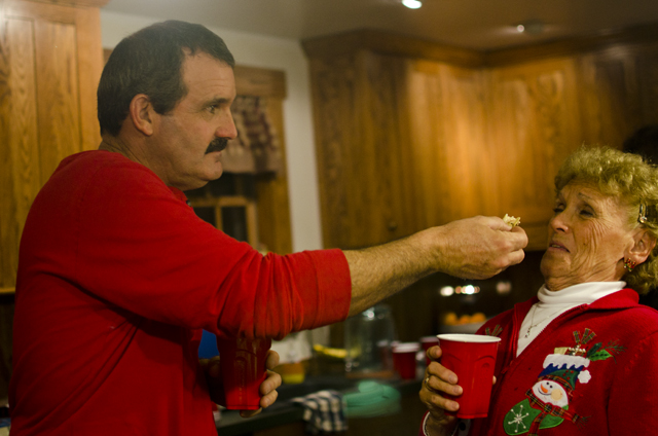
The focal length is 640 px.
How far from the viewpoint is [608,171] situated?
1.47m

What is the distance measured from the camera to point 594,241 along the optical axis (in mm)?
1465

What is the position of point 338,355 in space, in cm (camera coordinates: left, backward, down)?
(-5, -345, 74)

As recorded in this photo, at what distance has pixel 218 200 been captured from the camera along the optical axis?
362 cm

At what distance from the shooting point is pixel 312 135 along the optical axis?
3877mm

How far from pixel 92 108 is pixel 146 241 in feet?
5.32

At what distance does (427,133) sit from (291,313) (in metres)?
3.27

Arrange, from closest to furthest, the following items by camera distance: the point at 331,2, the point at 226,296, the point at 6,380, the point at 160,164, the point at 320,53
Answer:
the point at 226,296
the point at 160,164
the point at 6,380
the point at 331,2
the point at 320,53

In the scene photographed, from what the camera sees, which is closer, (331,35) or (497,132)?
(331,35)

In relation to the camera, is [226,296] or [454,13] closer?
[226,296]

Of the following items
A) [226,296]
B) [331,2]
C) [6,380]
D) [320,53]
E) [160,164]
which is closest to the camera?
[226,296]

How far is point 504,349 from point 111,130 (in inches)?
38.7

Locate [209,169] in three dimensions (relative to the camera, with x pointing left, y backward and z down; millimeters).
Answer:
(213, -1132, -87)

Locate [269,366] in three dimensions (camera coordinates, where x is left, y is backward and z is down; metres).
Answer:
(0.11, -1.16, 0.27)

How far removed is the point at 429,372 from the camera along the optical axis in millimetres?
1213

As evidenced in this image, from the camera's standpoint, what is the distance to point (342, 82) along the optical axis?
3.76m

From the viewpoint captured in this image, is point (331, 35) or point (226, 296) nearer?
point (226, 296)

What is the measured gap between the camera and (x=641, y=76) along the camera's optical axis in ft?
13.2

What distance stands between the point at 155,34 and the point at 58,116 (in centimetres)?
138

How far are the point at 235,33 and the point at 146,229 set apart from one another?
285cm

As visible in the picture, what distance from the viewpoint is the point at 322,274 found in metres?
0.93

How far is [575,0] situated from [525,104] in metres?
0.95

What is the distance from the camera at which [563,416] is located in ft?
4.10
